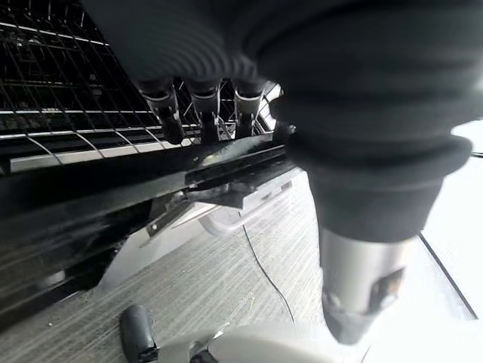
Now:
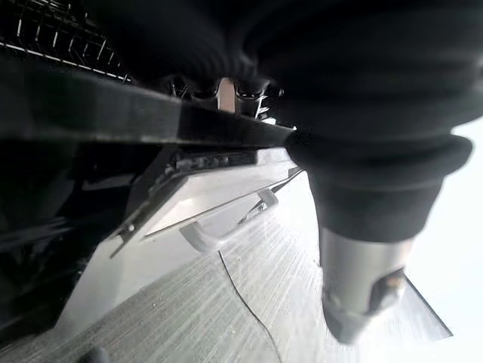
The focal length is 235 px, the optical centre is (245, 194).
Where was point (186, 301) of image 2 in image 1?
[212, 269]
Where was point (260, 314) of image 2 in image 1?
[279, 284]
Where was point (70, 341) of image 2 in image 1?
[115, 298]
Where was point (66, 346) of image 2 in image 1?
[112, 302]
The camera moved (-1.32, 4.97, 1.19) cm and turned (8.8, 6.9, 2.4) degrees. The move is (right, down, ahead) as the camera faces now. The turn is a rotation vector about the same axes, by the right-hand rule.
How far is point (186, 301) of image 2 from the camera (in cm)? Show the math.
Same point in image 1: (212, 269)
Lens distortion: small
With the camera's turn undone = (212, 269) rotated by (-8.8, -6.9, -2.4) degrees = (184, 316)
Parallax in y = 316 - 301 = 15 px
Pixels from centre = 316 - 194 = 122 px
Depth = (focal length × move down - pixels from centre × move ahead) / parallax = (235 × 4.97 - 122 × 1.19) / 15 = (1167.95 - 145.18) / 15 = 1022.77 / 15 = 68.2 cm
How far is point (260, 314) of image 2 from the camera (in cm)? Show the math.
Same point in image 1: (279, 284)
Lens distortion: small
With the camera's turn undone = (279, 284) rotated by (-8.8, -6.9, -2.4) degrees = (257, 326)
Parallax in y = 326 - 314 = 12 px
Pixels from centre = 326 - 194 = 132 px
Depth = (focal length × move down - pixels from centre × move ahead) / parallax = (235 × 4.97 - 132 × 1.19) / 12 = (1167.95 - 157.08) / 12 = 1010.87 / 12 = 84.2 cm
